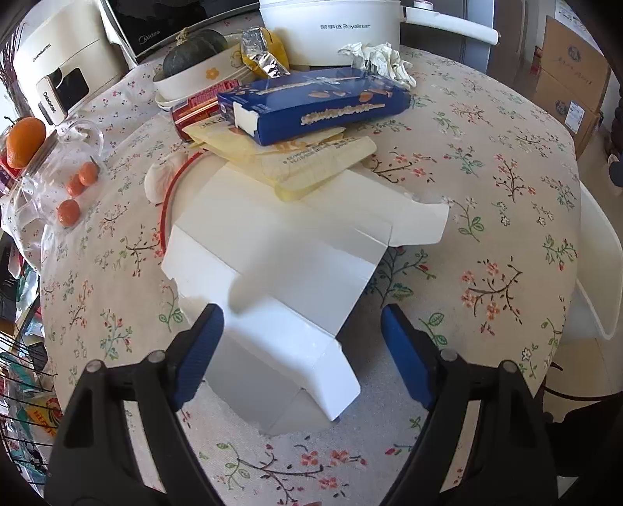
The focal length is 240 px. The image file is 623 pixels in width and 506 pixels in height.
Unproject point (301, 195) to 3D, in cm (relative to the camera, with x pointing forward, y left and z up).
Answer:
(13.5, 0.0, 2.9)

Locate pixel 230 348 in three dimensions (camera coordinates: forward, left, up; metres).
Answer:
(0.124, 0.041, -0.059)

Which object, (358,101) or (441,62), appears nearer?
(358,101)

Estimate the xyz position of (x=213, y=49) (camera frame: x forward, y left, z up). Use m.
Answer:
(0.218, 0.114, 0.255)

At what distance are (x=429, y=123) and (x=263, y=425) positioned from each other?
0.912ft

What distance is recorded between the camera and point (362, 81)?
0.189 m

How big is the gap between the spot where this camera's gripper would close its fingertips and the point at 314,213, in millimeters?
53

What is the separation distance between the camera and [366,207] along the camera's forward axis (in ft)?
0.430

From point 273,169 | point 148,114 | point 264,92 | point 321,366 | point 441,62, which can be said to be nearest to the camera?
point 321,366

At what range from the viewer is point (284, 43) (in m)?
0.248

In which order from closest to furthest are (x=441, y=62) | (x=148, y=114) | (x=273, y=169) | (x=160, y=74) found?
(x=273, y=169), (x=160, y=74), (x=441, y=62), (x=148, y=114)

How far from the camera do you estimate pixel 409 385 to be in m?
0.071

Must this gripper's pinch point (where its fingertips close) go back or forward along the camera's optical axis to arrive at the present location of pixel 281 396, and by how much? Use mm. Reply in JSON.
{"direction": "back", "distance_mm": 22}

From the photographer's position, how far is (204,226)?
5.20 inches

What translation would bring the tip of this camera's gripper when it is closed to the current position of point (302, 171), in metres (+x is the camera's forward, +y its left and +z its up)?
(0.007, -0.001, 0.079)

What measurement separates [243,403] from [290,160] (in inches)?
5.74

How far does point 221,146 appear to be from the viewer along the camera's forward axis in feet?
0.497

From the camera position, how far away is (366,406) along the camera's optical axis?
3.90 inches

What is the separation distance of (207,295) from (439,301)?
0.432 feet

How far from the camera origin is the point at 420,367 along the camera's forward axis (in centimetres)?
6.6

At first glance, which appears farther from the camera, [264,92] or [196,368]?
[264,92]

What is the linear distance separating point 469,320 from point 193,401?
0.170 m

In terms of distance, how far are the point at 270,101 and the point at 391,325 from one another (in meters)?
0.160

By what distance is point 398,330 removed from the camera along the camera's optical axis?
0.283 ft

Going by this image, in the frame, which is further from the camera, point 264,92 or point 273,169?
point 264,92

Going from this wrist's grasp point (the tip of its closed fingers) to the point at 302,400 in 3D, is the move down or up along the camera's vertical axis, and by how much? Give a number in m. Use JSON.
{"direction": "down", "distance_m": 0.046}

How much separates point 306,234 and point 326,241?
0.037 ft
